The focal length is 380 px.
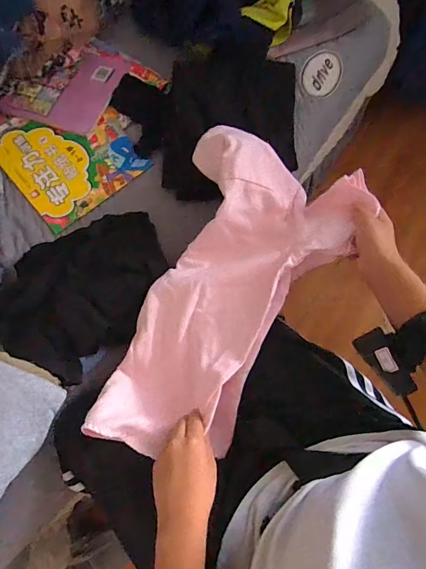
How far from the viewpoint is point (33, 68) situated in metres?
0.608

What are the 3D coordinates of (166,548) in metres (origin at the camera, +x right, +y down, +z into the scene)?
(-0.039, 0.221, 0.316)

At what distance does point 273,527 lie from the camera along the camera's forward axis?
0.318m

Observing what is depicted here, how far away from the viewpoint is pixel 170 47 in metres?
0.640

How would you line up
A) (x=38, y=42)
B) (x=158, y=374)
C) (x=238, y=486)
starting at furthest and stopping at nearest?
(x=38, y=42) > (x=158, y=374) > (x=238, y=486)

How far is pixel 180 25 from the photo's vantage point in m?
0.607

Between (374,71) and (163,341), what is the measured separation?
72.8 centimetres

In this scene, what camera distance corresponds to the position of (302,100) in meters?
0.640

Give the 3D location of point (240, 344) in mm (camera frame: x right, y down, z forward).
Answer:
(32, 68, 432)

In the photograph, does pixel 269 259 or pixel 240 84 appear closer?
pixel 269 259

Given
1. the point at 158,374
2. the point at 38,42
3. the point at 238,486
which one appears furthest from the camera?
the point at 38,42

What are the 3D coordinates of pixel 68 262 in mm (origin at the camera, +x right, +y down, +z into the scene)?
(-184, -28, 481)

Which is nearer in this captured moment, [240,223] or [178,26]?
[240,223]

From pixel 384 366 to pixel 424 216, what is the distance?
0.886m

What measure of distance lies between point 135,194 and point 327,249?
31.3 cm

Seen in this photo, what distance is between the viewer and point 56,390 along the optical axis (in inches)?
17.40

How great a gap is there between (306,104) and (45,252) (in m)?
0.487

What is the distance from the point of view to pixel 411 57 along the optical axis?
0.927 meters

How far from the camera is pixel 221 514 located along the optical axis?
394 millimetres

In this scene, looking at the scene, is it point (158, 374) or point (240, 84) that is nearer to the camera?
point (158, 374)

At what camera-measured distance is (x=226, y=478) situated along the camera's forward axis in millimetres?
413

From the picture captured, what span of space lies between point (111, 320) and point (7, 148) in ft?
1.162

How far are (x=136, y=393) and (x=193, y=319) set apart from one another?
0.114 metres
